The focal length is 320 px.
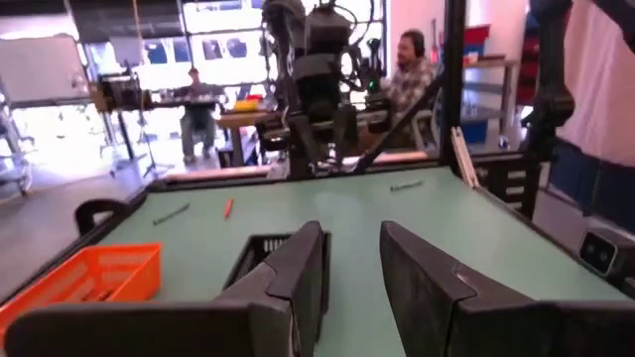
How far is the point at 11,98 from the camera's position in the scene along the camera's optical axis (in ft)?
11.29

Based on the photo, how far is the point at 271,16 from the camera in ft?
2.09

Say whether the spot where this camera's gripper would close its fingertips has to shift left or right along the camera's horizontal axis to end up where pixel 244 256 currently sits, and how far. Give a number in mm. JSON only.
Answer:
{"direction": "left", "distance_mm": 106}

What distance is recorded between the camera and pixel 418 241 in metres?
0.09

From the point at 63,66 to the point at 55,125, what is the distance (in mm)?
639

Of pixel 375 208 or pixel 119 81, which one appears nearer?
pixel 375 208

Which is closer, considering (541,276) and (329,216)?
(541,276)

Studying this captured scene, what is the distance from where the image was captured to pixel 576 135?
2162 millimetres

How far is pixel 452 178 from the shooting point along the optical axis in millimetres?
756

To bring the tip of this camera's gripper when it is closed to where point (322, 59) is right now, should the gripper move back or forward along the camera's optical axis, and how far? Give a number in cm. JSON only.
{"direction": "forward", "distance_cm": 29.6}

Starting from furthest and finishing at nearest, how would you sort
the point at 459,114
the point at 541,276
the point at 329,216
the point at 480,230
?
1. the point at 459,114
2. the point at 329,216
3. the point at 480,230
4. the point at 541,276

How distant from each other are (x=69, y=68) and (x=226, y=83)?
66.16 inches

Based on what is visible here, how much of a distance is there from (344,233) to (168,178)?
21.24 inches

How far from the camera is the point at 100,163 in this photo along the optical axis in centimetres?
344.0

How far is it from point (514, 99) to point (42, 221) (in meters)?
4.54

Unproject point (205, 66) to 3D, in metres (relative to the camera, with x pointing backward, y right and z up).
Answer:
(-3.586, -1.285, 1.281)

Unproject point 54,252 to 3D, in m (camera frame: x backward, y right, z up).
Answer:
(-1.984, -1.664, -0.445)

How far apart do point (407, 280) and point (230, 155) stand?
234.6 centimetres

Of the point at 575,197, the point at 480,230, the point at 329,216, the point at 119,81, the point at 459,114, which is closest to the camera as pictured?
the point at 480,230

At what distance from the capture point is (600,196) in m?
2.27

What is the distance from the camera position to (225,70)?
3613mm

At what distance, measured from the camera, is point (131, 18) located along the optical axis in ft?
11.51

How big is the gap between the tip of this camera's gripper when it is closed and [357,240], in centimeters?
42.0

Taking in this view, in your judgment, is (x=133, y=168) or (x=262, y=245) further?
(x=133, y=168)

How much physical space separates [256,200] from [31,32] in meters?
4.36

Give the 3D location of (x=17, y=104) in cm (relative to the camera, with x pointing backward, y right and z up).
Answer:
(-345.9, -329.5, 83.3)

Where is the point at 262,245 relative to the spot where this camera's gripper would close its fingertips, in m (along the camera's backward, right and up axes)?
(-0.336, -0.091, -0.070)
